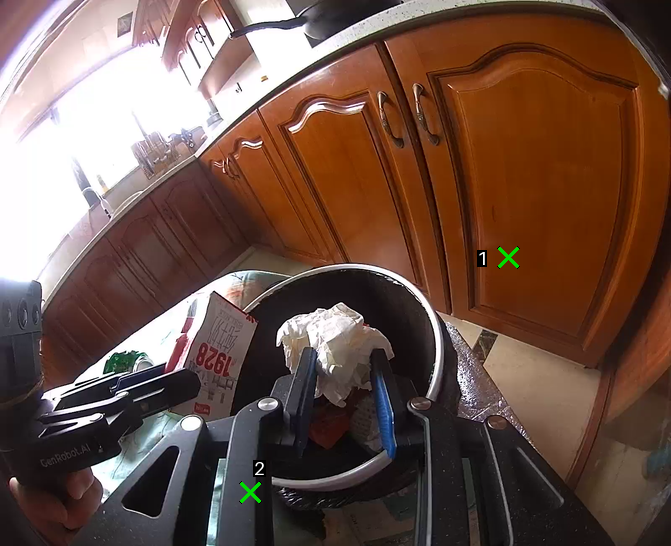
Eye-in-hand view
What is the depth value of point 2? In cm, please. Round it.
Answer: 4
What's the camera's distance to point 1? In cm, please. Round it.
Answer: 39
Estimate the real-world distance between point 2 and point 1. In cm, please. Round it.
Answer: 49
